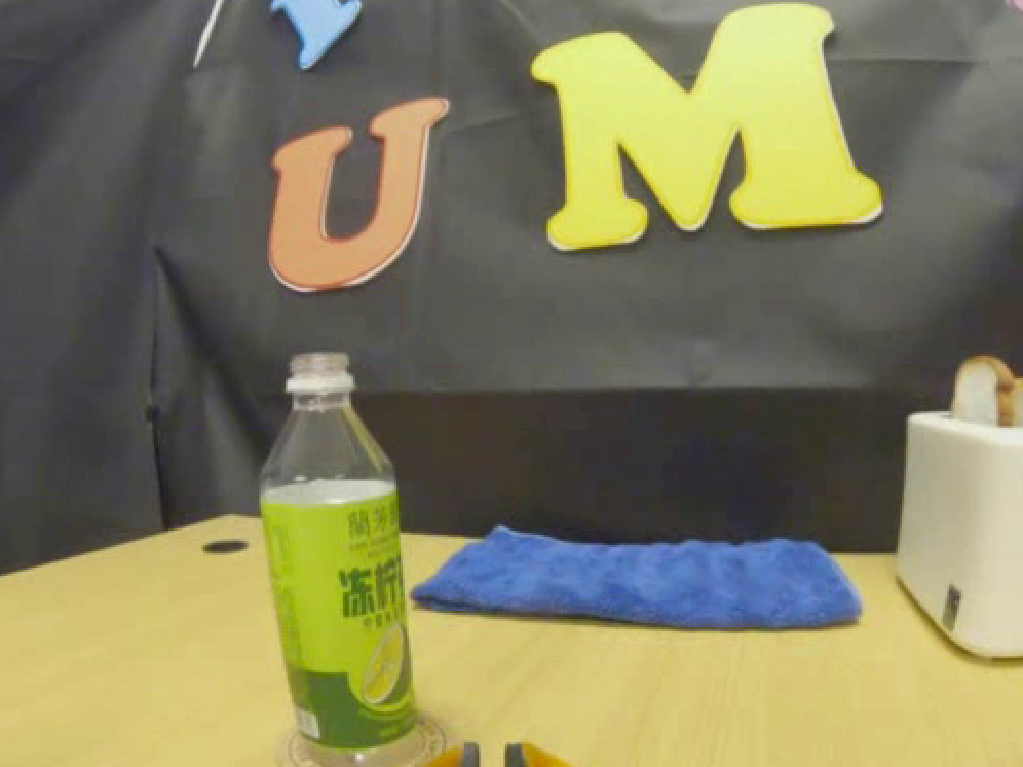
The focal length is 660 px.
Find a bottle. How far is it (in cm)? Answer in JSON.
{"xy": [327, 480], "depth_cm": 27.2}
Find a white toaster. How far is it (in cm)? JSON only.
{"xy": [1021, 490], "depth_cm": 30.4}
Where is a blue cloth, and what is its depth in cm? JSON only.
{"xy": [693, 582], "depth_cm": 51.1}
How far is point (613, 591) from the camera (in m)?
0.50
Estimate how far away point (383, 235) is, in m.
0.81
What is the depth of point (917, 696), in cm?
30.5
